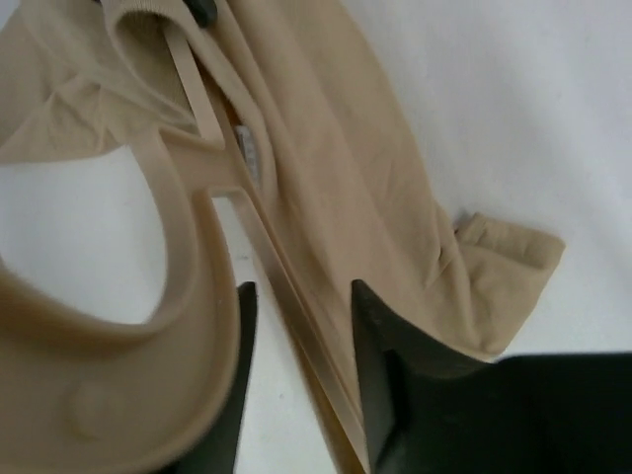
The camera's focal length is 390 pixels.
Between the spot at x=492, y=258 and the spot at x=255, y=90, the one more in the foreground is the spot at x=255, y=90.
The z-distance from the camera to the spot at x=325, y=184 is 26.3 centimetres.
The spot at x=291, y=63 appears at a camera distance of 26.1 centimetres.
From the lens, the spot at x=278, y=449 is about 29.3 centimetres away.
